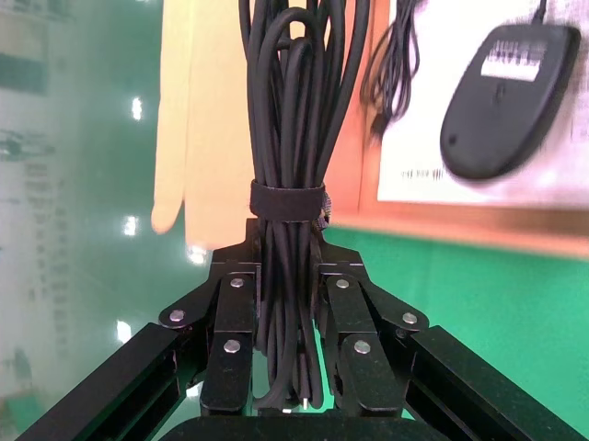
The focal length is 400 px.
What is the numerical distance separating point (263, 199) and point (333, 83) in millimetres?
45

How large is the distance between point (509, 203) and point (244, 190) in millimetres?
216

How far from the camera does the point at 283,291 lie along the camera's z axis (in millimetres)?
143

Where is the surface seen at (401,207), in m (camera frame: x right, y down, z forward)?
(0.083, -0.010, 0.321)

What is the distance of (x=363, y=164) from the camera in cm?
33.8

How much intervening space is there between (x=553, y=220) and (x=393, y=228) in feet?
0.33

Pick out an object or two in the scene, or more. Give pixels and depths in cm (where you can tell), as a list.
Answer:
- mouse [505, 102]: 25.3 cm
- cable [289, 139]

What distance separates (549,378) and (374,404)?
9.71 inches

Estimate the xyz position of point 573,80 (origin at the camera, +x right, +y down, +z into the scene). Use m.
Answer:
(0.164, -0.083, 0.250)

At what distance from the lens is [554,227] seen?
261 mm

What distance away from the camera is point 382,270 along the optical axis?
334 mm

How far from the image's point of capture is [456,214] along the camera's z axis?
0.975 feet

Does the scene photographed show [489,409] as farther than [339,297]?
No

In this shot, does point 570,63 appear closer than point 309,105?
No

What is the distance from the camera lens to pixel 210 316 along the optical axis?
11.3cm

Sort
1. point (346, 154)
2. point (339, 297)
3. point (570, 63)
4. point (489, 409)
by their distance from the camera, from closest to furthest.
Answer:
point (489, 409)
point (339, 297)
point (570, 63)
point (346, 154)

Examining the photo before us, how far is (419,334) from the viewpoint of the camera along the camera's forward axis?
0.11m

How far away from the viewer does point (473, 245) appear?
0.29m
